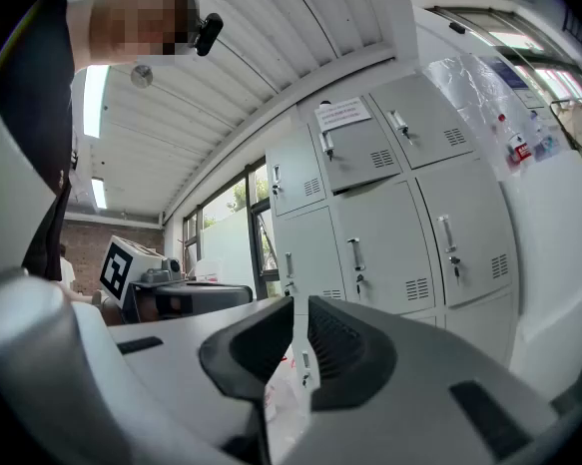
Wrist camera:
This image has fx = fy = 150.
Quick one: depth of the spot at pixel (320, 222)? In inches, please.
Estimated at 23 in.
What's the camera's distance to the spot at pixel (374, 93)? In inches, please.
Close to 18 in.
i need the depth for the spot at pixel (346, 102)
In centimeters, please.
It's roughly 51 cm from the lens.
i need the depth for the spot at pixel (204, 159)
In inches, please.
About 88 in.
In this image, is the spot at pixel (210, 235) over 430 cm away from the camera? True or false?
false
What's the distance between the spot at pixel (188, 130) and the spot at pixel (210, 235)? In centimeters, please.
Around 190 cm, point to point.
